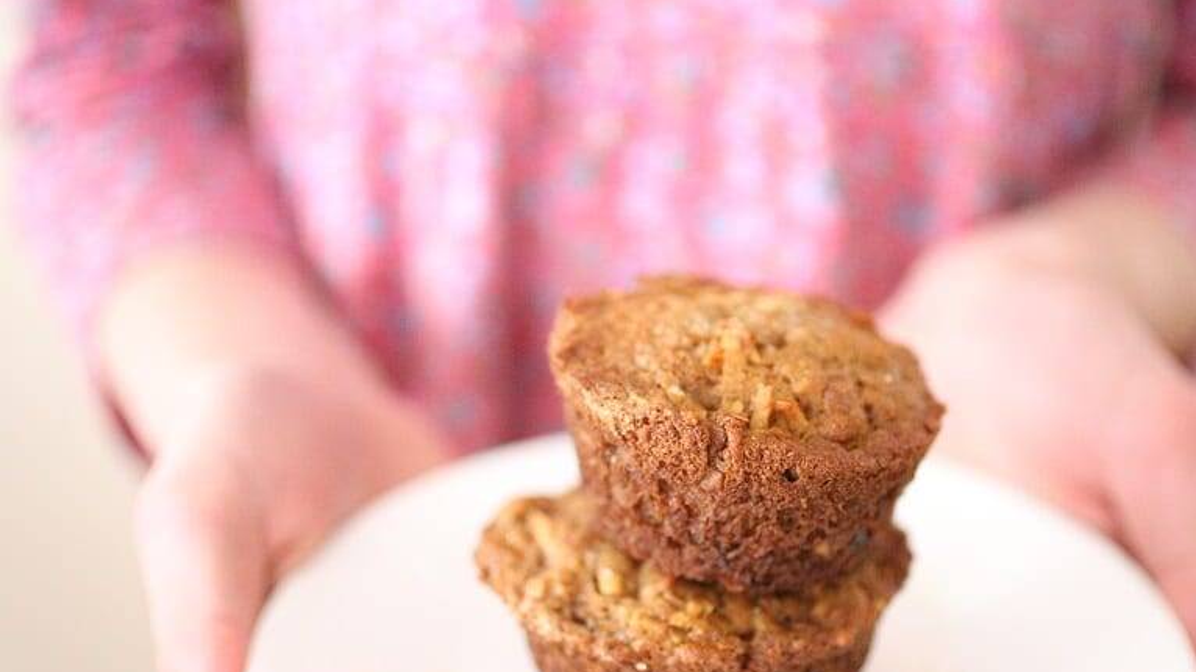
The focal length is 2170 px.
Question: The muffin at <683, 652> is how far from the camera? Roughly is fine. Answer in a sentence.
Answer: The distance from the camera to the muffin at <683, 652> is 0.36 m.

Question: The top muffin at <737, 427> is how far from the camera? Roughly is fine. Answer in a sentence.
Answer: The distance from the camera to the top muffin at <737, 427> is 0.35 m.

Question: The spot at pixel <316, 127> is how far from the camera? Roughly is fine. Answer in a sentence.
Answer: The distance from the camera to the spot at pixel <316, 127> is 0.47 m.

